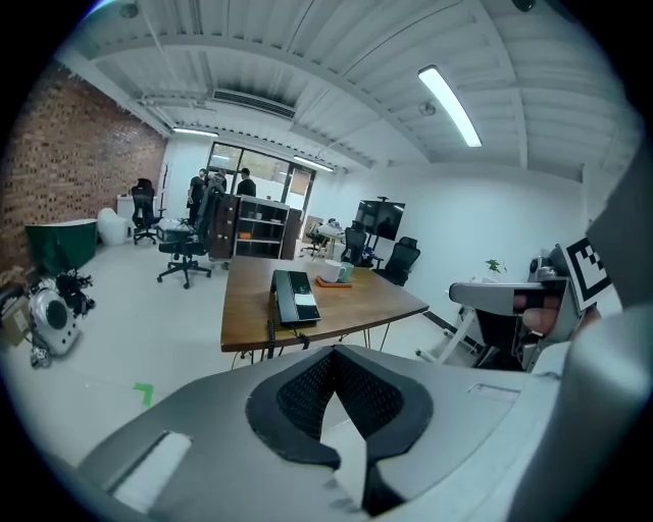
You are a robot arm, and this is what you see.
Q1. Assess if the spot at pixel (187, 250) is at a larger distance from the camera than the telephone at (297, 297).
A1. Yes

Q2. Guess how far the spot at pixel (249, 310) is from the lens.
A2. About 0.38 m

Q3. In the actual world, the telephone at (297, 297) is how far from the spot at pixel (333, 134)?
A3. About 3.41 m

